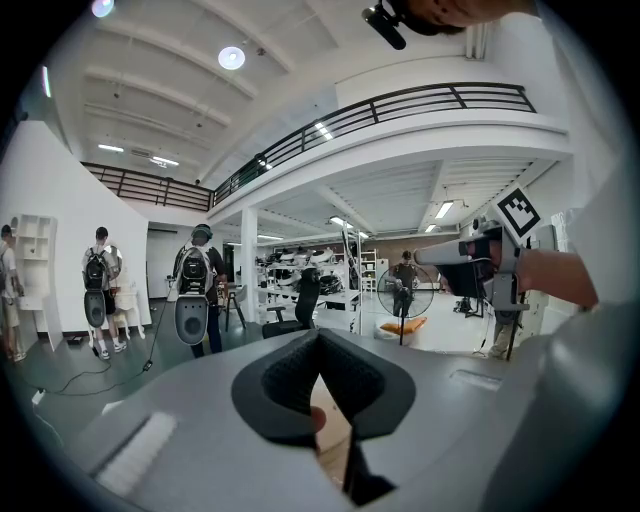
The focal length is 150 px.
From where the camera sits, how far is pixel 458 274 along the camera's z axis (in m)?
0.187

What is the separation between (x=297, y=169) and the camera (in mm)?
2134

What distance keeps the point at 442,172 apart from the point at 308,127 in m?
2.365

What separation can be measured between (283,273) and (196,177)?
678.7cm

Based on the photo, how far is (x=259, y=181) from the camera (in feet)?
8.143

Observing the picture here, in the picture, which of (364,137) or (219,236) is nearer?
(364,137)

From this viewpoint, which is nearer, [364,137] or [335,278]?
[364,137]

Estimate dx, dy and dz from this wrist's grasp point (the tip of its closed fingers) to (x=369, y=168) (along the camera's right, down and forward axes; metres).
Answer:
(0.615, -1.154, 1.599)

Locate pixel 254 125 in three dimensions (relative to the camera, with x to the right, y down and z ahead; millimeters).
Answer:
(-1786, -3544, 3171)

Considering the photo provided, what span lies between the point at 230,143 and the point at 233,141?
185 millimetres

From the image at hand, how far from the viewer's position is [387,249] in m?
6.099

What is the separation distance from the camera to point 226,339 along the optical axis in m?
2.013

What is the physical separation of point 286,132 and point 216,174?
388.2 centimetres

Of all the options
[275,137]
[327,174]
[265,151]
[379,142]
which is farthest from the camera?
[275,137]

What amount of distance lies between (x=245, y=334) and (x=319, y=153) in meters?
3.059

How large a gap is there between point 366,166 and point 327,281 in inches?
65.82

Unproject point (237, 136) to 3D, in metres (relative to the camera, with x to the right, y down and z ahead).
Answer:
(-2.548, -3.676, 3.605)

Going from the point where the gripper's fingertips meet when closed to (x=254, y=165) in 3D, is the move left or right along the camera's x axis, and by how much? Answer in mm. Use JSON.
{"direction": "left", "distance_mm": 1556}

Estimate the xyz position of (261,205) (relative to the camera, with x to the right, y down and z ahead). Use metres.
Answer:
(-1.174, -1.001, 2.837)

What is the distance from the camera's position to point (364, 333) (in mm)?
2624

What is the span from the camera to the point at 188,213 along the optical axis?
11.551 feet

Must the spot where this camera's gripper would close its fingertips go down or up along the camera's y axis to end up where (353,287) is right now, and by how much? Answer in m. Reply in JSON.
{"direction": "down", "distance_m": 0.481}

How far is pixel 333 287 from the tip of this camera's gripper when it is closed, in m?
2.150

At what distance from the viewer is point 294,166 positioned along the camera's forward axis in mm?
2058

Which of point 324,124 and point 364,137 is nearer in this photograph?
point 364,137

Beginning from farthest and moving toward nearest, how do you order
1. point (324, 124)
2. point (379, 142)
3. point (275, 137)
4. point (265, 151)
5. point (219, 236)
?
point (219, 236) → point (275, 137) → point (265, 151) → point (324, 124) → point (379, 142)

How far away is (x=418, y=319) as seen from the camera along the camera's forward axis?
2.341 meters
